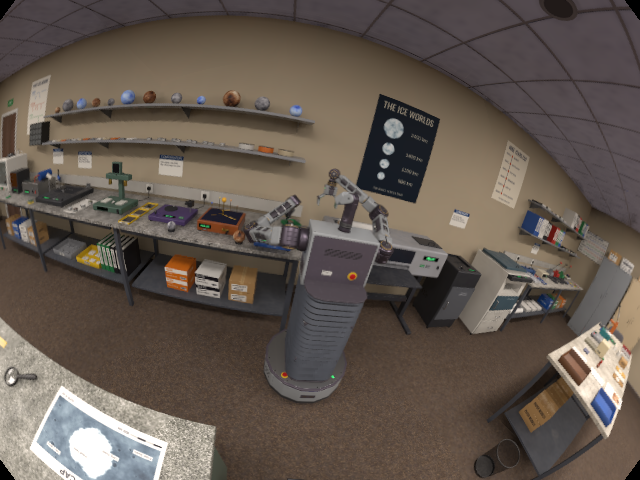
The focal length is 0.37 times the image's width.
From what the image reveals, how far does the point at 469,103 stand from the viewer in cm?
187.7

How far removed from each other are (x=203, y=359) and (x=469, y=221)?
315.6cm

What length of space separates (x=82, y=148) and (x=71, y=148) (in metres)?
0.247

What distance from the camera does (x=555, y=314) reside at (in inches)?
130.14

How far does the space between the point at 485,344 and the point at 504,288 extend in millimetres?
761

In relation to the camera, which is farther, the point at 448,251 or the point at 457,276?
the point at 448,251

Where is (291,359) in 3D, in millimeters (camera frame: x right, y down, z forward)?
(-170, 714, 1266)

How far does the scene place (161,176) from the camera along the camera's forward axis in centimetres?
188.0

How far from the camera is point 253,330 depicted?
1925 mm

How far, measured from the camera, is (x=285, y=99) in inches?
69.35

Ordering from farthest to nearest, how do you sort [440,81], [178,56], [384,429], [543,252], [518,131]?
[543,252], [518,131], [440,81], [178,56], [384,429]

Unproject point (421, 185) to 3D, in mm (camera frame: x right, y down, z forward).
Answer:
(1057, -567, 2234)

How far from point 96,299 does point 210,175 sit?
1.740m

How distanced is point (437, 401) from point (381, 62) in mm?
3075

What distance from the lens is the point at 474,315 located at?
2439 millimetres

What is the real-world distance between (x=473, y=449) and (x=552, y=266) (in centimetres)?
449.9

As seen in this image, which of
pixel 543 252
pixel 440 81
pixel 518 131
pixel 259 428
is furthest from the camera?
pixel 543 252

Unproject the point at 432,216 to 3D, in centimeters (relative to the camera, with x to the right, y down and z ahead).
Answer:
(126.0, -26.3, 240.5)

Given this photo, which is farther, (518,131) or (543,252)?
(543,252)

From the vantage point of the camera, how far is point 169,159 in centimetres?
182.5

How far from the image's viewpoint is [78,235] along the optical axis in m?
1.872

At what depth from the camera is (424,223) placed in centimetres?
243.0

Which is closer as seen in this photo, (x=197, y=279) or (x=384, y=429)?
(x=384, y=429)
